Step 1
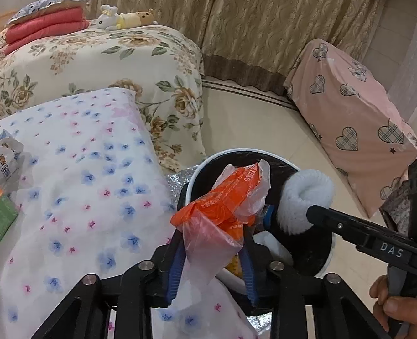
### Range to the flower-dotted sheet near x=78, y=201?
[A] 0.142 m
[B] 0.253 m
A

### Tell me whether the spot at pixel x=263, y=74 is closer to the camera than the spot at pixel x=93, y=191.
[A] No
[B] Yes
A

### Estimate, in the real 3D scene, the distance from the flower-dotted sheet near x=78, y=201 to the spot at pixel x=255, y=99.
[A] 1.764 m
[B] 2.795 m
A

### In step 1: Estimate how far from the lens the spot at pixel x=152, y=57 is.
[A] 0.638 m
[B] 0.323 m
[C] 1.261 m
A

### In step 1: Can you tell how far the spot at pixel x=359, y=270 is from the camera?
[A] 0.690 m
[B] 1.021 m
A

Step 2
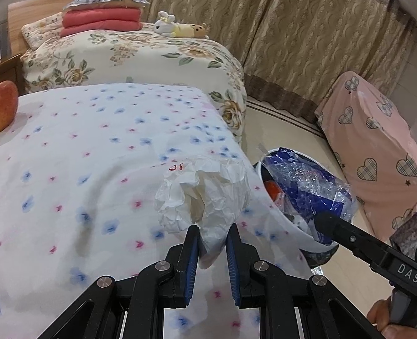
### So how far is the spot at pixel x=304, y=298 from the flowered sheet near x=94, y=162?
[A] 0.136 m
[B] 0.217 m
B

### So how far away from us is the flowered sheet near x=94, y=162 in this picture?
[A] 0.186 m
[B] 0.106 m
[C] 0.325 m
A

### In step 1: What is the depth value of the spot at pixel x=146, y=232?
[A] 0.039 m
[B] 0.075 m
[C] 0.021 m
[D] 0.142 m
D

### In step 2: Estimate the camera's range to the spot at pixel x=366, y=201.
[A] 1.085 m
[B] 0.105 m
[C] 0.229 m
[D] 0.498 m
A

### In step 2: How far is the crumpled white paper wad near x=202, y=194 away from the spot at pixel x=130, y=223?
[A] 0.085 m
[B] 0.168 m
A

